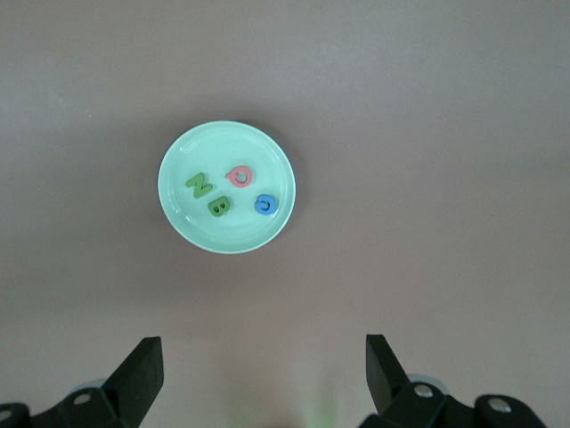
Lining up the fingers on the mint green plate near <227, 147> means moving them 7.2 centimetres to the left and 11.8 centimetres up.
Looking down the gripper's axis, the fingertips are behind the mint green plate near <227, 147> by 35.4 centimetres.
